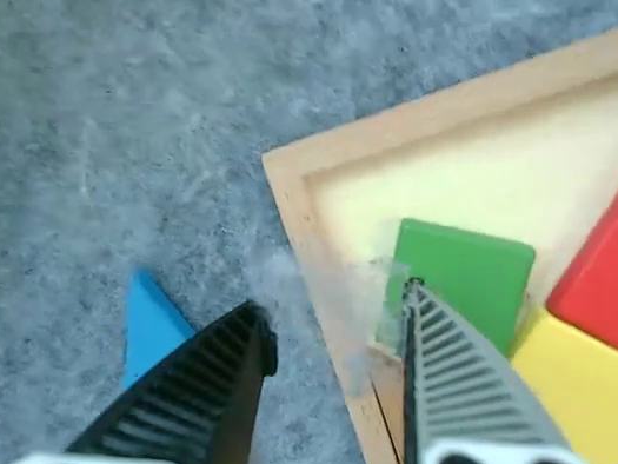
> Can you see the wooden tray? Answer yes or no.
yes
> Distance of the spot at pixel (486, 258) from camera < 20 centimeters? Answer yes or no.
yes
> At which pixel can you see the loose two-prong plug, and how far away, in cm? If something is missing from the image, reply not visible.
not visible
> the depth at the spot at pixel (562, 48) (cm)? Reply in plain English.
The depth is 13 centimeters.
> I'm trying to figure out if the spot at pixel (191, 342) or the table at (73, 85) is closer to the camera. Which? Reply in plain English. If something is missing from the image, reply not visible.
Looks like the spot at pixel (191, 342).
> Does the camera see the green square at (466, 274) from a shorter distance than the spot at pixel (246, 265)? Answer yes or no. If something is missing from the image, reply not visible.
yes
